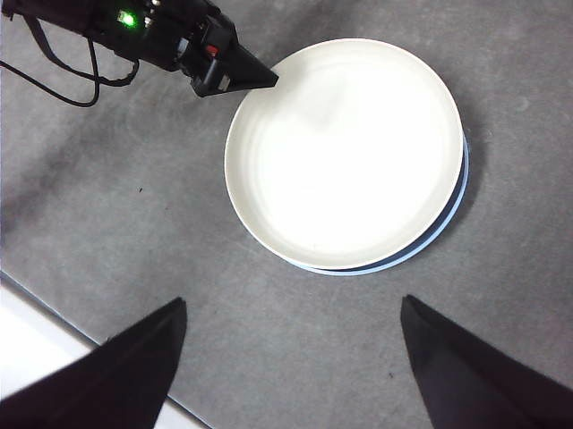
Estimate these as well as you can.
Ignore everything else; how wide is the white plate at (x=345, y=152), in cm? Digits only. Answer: 21.1
